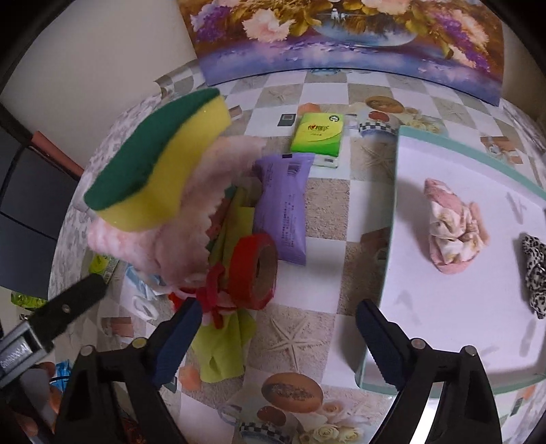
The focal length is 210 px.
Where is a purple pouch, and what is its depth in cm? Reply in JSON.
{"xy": [279, 214], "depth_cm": 16.9}
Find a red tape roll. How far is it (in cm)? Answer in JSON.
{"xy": [253, 267], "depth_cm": 13.6}
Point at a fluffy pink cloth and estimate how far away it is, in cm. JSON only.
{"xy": [171, 250], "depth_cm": 11.8}
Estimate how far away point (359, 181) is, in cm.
18.5
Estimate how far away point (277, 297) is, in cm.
17.4
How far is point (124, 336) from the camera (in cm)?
20.4
